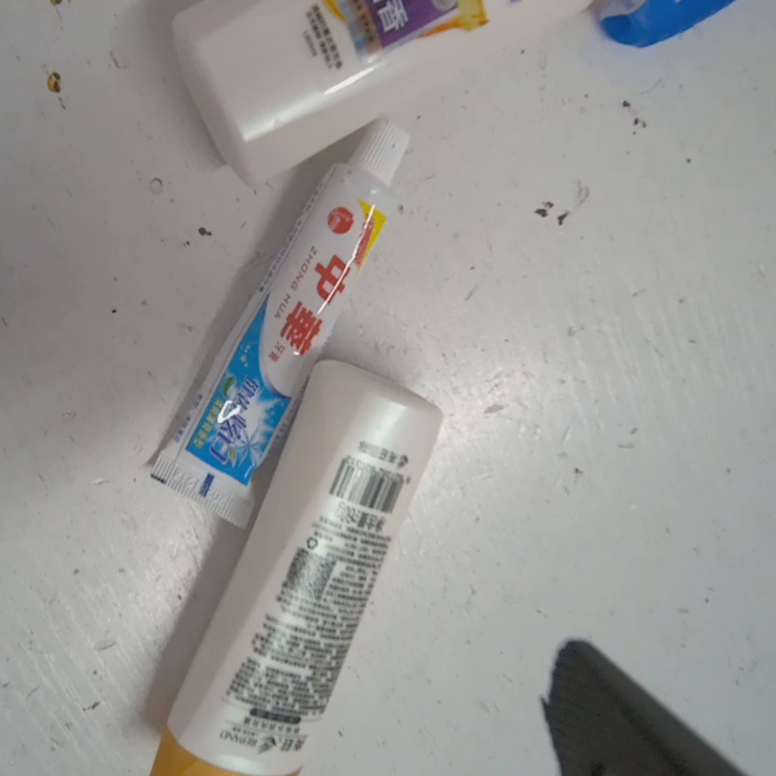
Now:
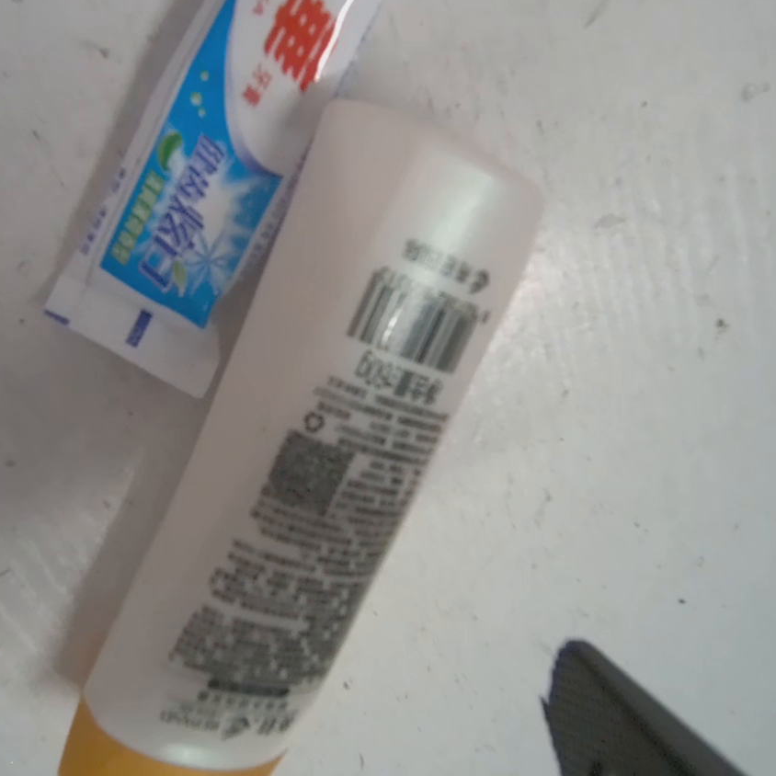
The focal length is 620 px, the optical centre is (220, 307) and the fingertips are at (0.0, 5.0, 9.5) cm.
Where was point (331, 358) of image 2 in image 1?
[320, 506]
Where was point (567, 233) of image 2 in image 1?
[467, 417]
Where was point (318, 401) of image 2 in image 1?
[314, 530]
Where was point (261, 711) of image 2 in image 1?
[283, 733]
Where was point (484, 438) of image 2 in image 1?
[425, 550]
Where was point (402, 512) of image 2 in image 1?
[367, 598]
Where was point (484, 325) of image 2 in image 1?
[408, 484]
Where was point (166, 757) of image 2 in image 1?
[224, 764]
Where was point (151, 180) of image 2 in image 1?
[216, 401]
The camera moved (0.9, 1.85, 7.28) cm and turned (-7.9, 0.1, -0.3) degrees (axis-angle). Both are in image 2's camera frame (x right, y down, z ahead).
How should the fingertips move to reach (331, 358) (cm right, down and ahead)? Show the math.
In image 1: (320, 506)
Lens distortion: small, but non-square pixels can throw off triangulation
Depth by eye ≈ 9.1 cm
Right of the camera = (x - centre x) × depth / focal length = (331 - 220) × 9.1 / 620 = 1.6 cm
Down from the camera = (y - centre y) × depth / focal length = (358 - 307) × 9.1 / 620 = 0.7 cm
Offset = (right, down, depth) - fingertips = (1.6, 0.7, 9.1) - (0.0, 5.0, 9.5) = (1.6, -4.3, -0.4) cm
Is that point where the fingertips would close? no
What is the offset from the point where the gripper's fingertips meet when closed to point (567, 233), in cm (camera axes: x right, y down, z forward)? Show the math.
In image 1: (467, 417)
Lens distortion: small
Without the rotation = (467, 417) rotated by (7.9, -0.1, 0.3) degrees = (462, 332)
Disparity in x = 462 - 567 = -105 px
Pixels from centre = 462 - 220 = 242 px
Depth = (focal length × move right - pixels from centre × move ahead) / disparity = (620 × 0.9 - 242 × 7.28) / (-105) = (558 - 1761.76) / (-105) = -1203.76 / (-105) = 11.5 cm
Right of the camera = (x - centre x) × depth / focal length = (567 - 220) × 11.5 / 620 = 6.4 cm
Down from the camera = (y - centre y) × depth / focal length = (233 - 307) × 11.5 / 620 = -1.4 cm
Offset = (right, down, depth) - fingertips = (6.4, -1.4, 11.5) - (0.0, 5.0, 9.5) = (6.4, -6.4, 2.0) cm
Is that point where the fingertips would close? no
